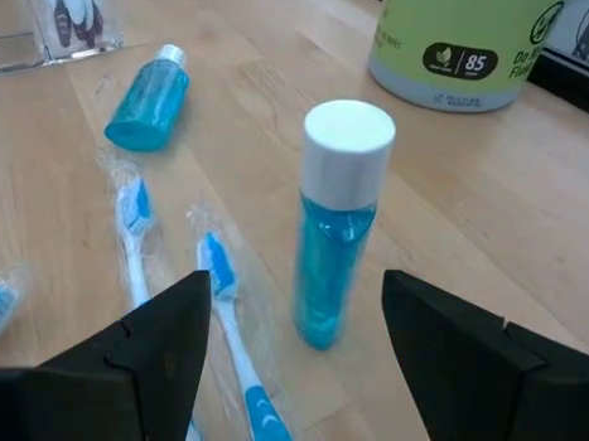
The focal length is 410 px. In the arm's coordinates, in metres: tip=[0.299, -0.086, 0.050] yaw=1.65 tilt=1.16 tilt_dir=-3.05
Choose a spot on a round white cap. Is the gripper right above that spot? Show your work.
Round white cap: pixel (348, 140)
Where the gripper would land: (289, 372)
Offset right in the picture ~ 0.011 m
Offset up in the picture ~ 0.015 m
Picture right, in the arm's axes = (cos(yaw), sin(yaw)) = (cos(1.65), sin(1.65)) = (-0.079, 0.997)
Picture up, in the arm's axes = (-sin(yaw), cos(yaw)) = (-0.997, -0.079)
Move = offset right * picture right + offset up * picture up = 0.011 * (-0.079, 0.997) + 0.015 * (-0.997, -0.079) = (-0.016, 0.010) m
New position = tip + move = (0.299, -0.086) + (-0.016, 0.010) = (0.283, -0.076) m
Distance to move = sqrt((-0.016)**2 + 0.010**2) = 0.019 m
Lined up (within 0.02 m)? 0.019 < 0.02, so yes
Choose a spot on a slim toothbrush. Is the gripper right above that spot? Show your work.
Slim toothbrush: pixel (208, 251)
Where the gripper would land: (289, 372)
Offset right in the picture ~ -0.031 m
Offset up in the picture ~ 0.042 m
Picture right, in the arm's axes = (cos(yaw), sin(yaw)) = (cos(1.65), sin(1.65)) = (-0.079, 0.997)
Picture up, in the arm's axes = (-sin(yaw), cos(yaw)) = (-0.997, -0.079)
Move = offset right * picture right + offset up * picture up = -0.031 * (-0.079, 0.997) + 0.042 * (-0.997, -0.079) = (-0.039, -0.034) m
New position = tip + move = (0.299, -0.086) + (-0.039, -0.034) = (0.260, -0.120) m
Distance to move = sqrt((-0.039)**2 + (-0.034)**2) = 0.052 m
Lined up (within 0.02 m)? 0.052 >= 0.02, so no
